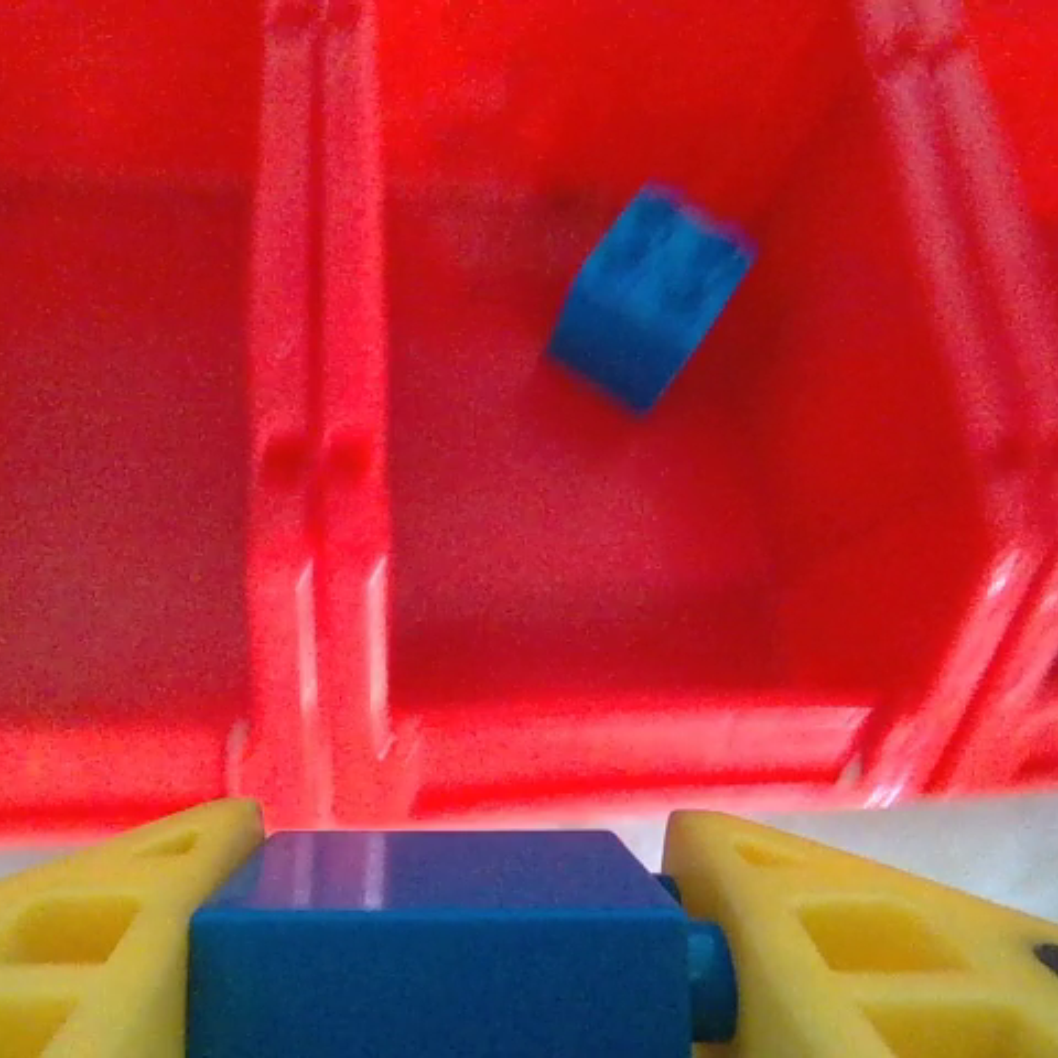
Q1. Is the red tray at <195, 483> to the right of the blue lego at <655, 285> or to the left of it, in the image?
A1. left

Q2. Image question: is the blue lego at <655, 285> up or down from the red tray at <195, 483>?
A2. up

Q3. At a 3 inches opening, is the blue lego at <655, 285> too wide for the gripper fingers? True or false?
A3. false

